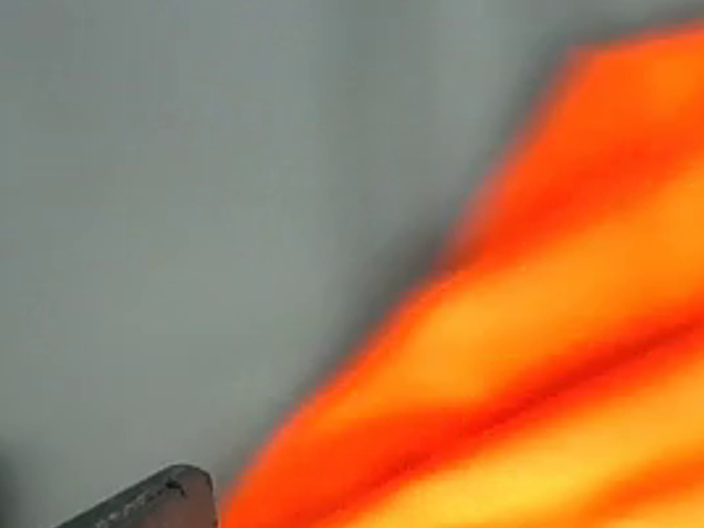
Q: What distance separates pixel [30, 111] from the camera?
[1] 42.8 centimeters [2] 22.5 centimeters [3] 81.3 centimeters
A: [2]
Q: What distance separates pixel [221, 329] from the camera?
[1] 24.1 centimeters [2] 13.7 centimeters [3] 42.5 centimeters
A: [1]
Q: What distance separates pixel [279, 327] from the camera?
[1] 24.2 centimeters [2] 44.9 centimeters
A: [1]
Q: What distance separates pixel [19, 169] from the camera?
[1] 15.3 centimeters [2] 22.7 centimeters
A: [2]
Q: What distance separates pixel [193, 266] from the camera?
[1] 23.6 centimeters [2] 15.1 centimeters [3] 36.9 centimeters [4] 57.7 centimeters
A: [1]
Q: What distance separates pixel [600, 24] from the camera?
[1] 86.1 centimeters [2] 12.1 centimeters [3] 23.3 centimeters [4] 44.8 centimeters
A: [3]
